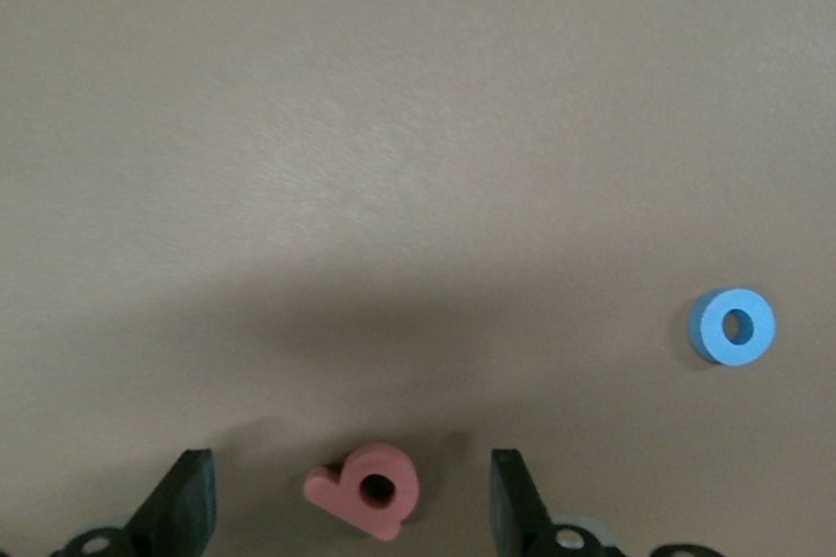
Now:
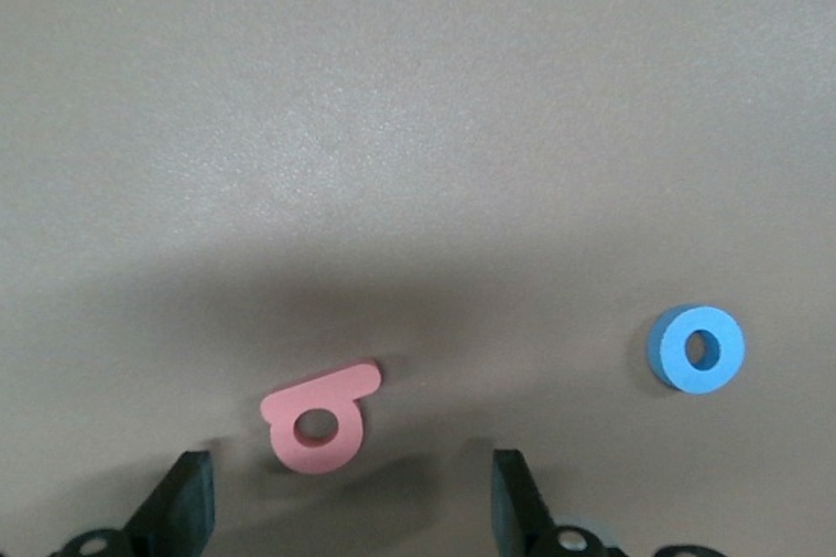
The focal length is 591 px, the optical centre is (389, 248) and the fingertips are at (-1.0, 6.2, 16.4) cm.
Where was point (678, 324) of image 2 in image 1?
[715, 305]
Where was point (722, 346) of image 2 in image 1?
[755, 323]
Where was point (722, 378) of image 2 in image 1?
[756, 351]
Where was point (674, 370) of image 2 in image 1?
[713, 345]
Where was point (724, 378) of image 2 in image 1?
[758, 351]
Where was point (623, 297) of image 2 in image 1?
[664, 284]
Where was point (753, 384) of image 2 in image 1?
[784, 356]
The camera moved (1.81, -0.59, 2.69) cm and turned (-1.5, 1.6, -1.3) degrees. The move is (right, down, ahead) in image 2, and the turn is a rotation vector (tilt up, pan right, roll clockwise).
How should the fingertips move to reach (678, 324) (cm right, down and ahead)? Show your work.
In image 1: (715, 305)
Lens distortion: small
Corrected for the turn = (715, 305) rotated by (1.5, -1.6, 1.3) degrees = (692, 296)
Shift in y = 296 - 324 = -28 px
Pixels from centre = 296 - 248 = 48 px
Depth = (focal length × move down - pixels from centre × move ahead) / shift = (591 × (-0.59) - 48 × 2.69) / (-28) = (-348.69 - 129.12) / (-28) = -477.81 / (-28) = 17.1 cm
Right of the camera = (x - centre x) × depth / focal length = (678 - 389) × 17.1 / 591 = 8.4 cm
Down from the camera = (y - centre y) × depth / focal length = (324 - 248) × 17.1 / 591 = 2.2 cm
Offset = (right, down, depth) - fingertips = (8.4, 2.2, 17.1) - (-1.0, 6.2, 16.4) = (9.4, -4.0, 0.7) cm
Would closing now pinch that exact spot? no
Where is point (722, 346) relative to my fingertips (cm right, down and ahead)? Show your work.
In image 1: (755, 323)
Lens distortion: small
Corrected for the turn = (755, 323) rotated by (1.5, -1.6, 1.3) degrees = (730, 314)
Shift in y = 314 - 346 = -32 px
Pixels from centre = 314 - 248 = 66 px
Depth = (focal length × move down - pixels from centre × move ahead) / shift = (591 × (-0.59) - 66 × 2.69) / (-32) = (-348.69 - 177.54) / (-32) = -526.23 / (-32) = 16.4 cm
Right of the camera = (x - centre x) × depth / focal length = (722 - 389) × 16.4 / 591 = 9.2 cm
Down from the camera = (y - centre y) × depth / focal length = (346 - 248) × 16.4 / 591 = 2.7 cm
Offset = (right, down, depth) - fingertips = (9.2, 2.7, 16.4) - (-1.0, 6.2, 16.4) = (10.2, -3.5, 0.0) cm
Would closing now pinch that exact spot? no
